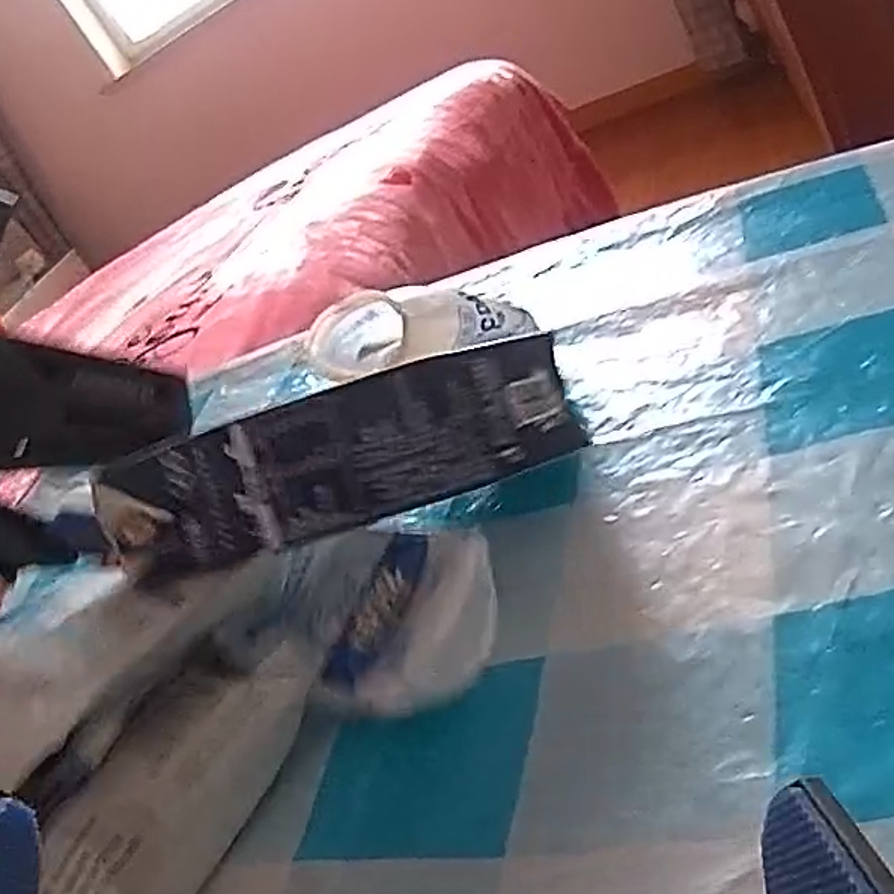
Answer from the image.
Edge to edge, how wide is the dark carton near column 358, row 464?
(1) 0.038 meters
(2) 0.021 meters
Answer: 1
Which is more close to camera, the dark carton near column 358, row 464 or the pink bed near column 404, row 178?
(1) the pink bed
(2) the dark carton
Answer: 2
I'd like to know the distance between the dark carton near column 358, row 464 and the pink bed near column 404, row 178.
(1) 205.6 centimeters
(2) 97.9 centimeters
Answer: 2
